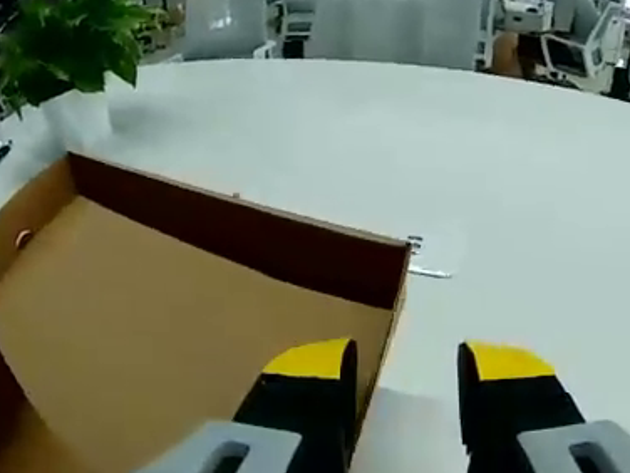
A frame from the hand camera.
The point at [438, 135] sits 473 millimeters from the camera.
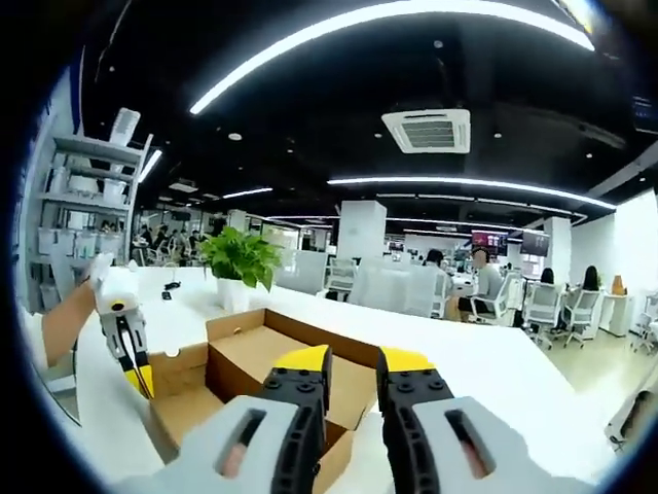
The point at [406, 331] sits 762 millimeters from the camera.
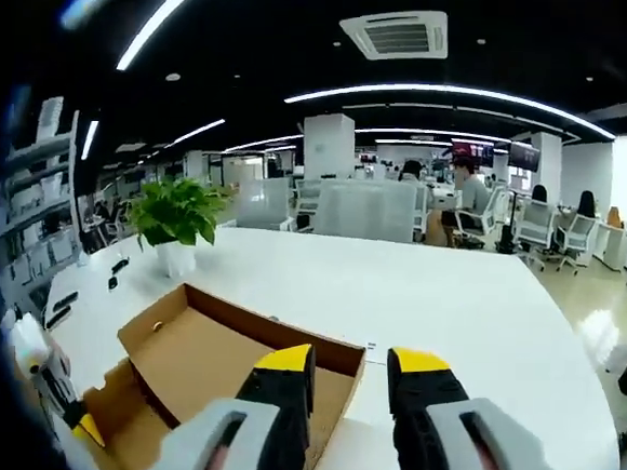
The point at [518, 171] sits 2088 millimeters from the camera.
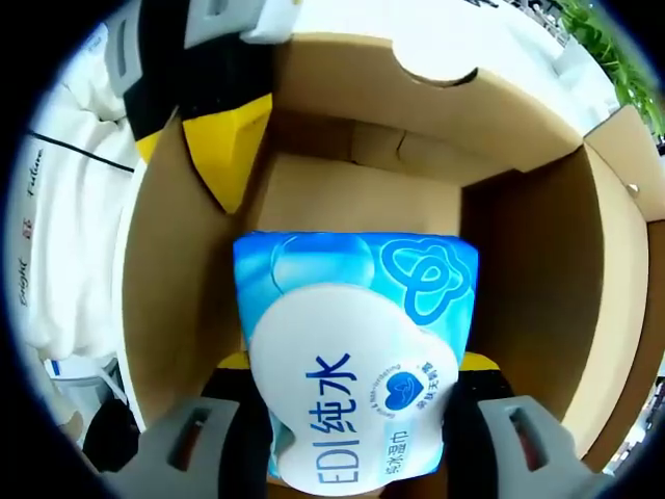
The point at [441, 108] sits 63 millimeters from the camera.
